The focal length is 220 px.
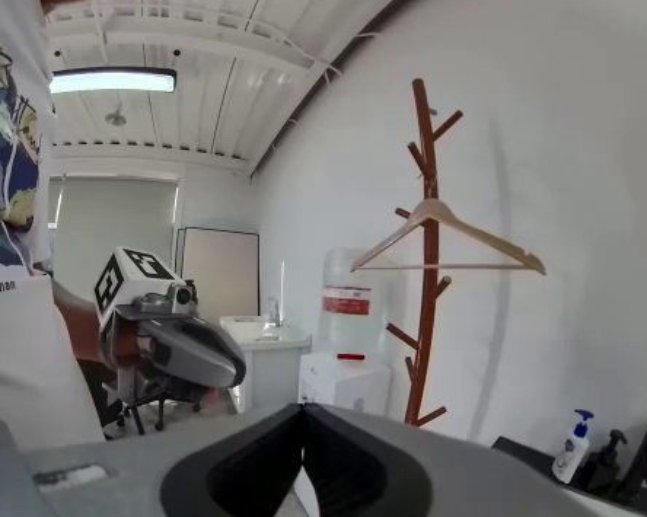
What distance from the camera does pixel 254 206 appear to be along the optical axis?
3.224 m

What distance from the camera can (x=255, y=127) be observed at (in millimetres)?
2435

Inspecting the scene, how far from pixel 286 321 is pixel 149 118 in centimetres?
274.1

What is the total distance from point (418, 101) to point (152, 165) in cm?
351.2

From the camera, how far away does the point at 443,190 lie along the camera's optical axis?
74.5 centimetres

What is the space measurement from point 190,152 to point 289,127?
5.254 feet

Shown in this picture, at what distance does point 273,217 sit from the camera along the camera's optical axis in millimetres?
2391

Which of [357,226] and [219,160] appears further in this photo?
[219,160]

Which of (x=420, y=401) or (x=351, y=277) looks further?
(x=351, y=277)

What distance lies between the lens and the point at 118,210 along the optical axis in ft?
7.876

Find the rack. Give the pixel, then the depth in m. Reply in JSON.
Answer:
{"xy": [427, 284], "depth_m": 0.465}

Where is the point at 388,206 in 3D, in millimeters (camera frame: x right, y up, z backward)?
(288, 237, -976)

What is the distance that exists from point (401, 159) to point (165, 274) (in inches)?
39.21

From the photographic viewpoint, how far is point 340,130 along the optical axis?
1.389 m

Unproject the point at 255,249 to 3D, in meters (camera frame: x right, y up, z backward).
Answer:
(-0.867, 0.125, -2.763)

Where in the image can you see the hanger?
(448, 243)

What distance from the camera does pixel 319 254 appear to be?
144.9 cm

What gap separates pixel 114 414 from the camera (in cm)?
85.7

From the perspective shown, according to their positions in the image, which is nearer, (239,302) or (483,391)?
(483,391)
